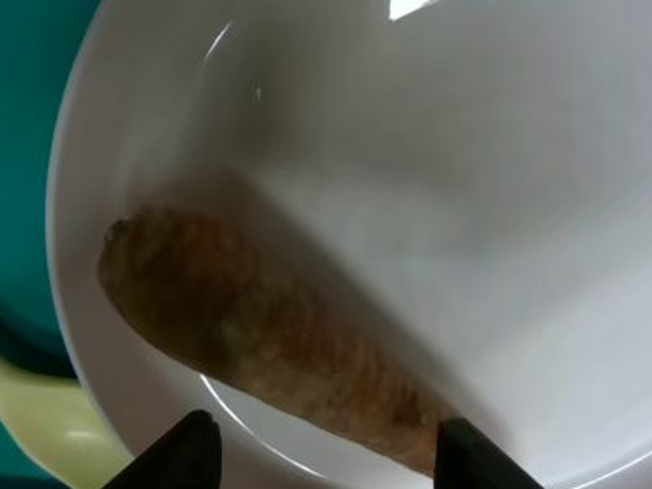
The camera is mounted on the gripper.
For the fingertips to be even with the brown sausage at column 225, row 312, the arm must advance 1.3 cm.
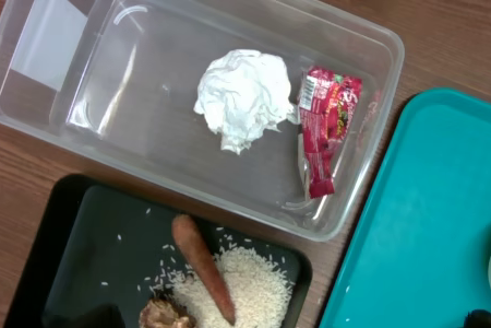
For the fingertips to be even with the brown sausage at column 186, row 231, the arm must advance 23.7 cm.
